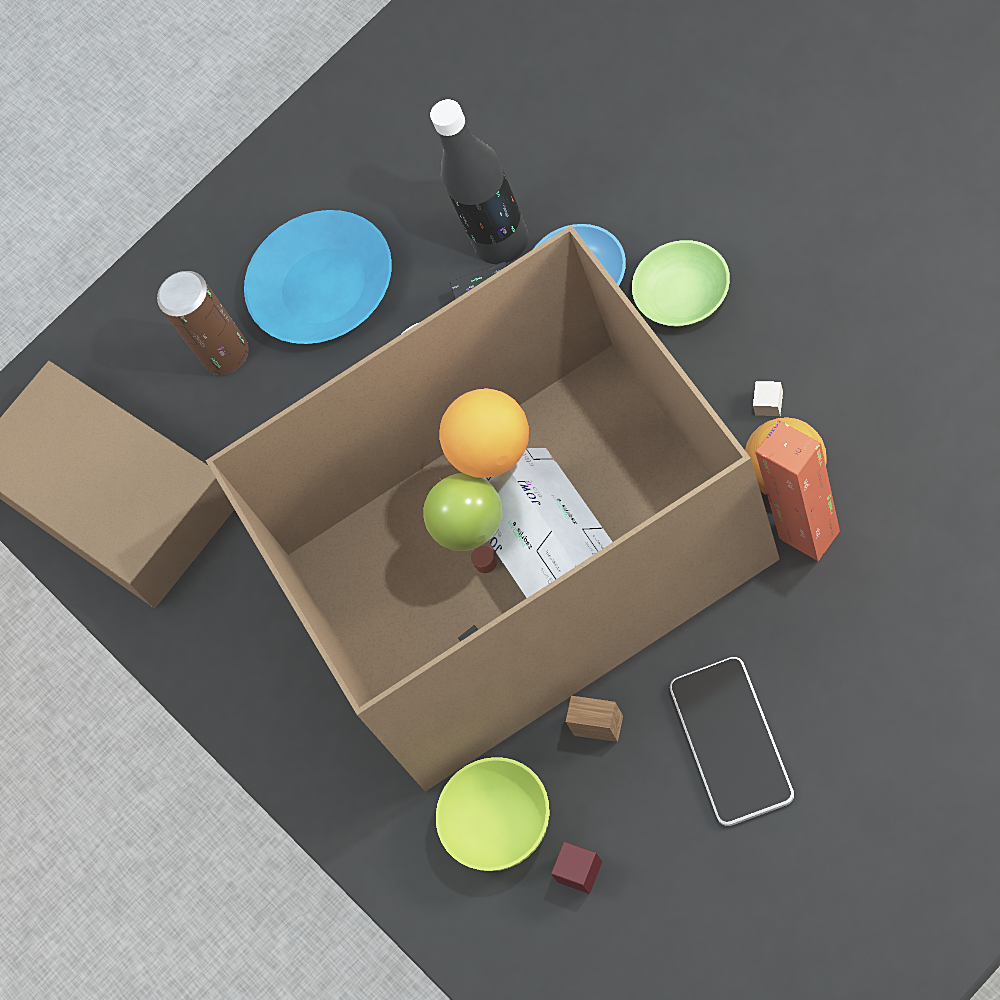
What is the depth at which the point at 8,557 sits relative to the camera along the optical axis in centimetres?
318.7

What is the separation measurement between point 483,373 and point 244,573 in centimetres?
32.1

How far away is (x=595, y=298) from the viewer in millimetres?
2021

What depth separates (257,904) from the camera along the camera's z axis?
9.363 ft

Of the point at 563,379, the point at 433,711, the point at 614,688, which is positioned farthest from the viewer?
the point at 563,379

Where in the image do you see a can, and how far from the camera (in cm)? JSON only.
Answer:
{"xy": [202, 322], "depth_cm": 210.8}

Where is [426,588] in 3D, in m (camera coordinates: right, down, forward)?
(-0.072, 0.087, 2.039)

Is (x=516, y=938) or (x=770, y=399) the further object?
(x=770, y=399)

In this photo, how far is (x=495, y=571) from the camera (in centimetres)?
202.9

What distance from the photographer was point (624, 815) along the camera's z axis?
1.898 m

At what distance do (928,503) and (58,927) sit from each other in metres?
1.517

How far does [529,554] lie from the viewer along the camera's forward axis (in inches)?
76.60

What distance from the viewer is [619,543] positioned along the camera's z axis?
177.0 centimetres

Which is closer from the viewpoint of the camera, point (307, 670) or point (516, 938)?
point (516, 938)

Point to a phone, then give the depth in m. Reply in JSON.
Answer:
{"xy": [731, 741], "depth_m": 1.895}

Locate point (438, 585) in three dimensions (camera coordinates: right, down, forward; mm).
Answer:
(-60, 84, 2037)

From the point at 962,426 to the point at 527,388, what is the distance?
1.405ft

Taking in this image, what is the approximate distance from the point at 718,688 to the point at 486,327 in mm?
402

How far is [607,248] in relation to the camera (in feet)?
7.035
